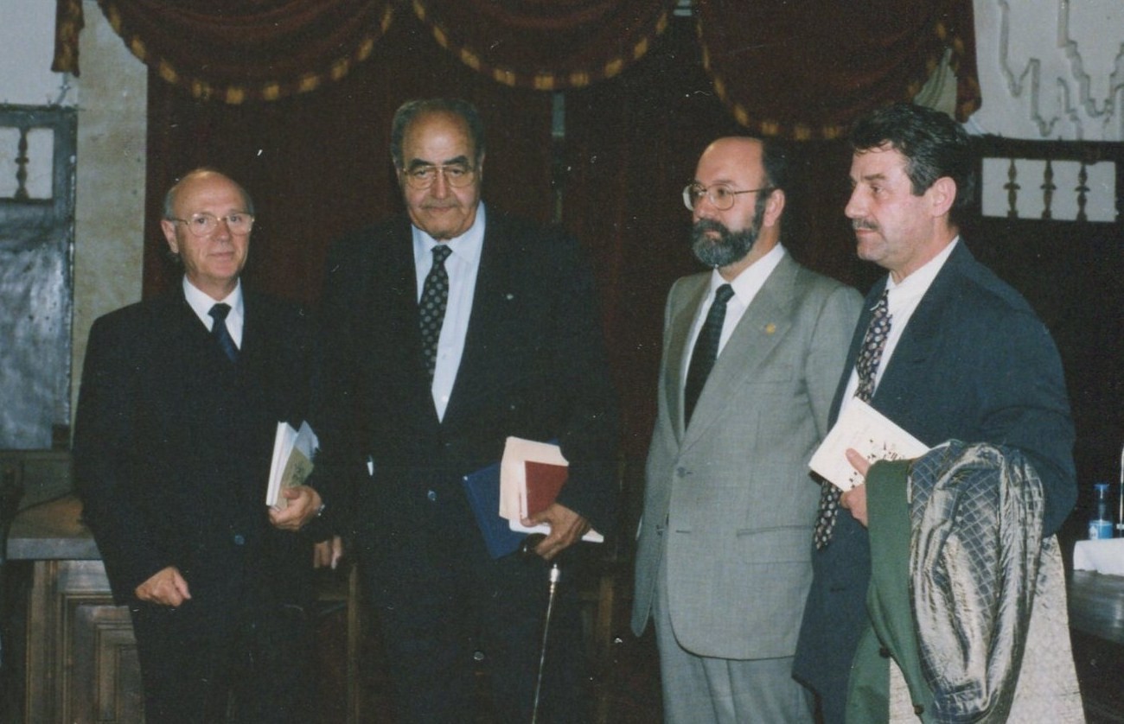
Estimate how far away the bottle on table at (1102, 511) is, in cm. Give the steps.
Endpoints: (1100, 483), (1100, 539)
Physical size ≈ 14.6 cm
Size in the image = 539 - 483 = 56 px
Focal length ≈ 1170 px
Depth = focal length × physical size / size in the image = 1170 × 14.6 / 56 = 305.0 cm
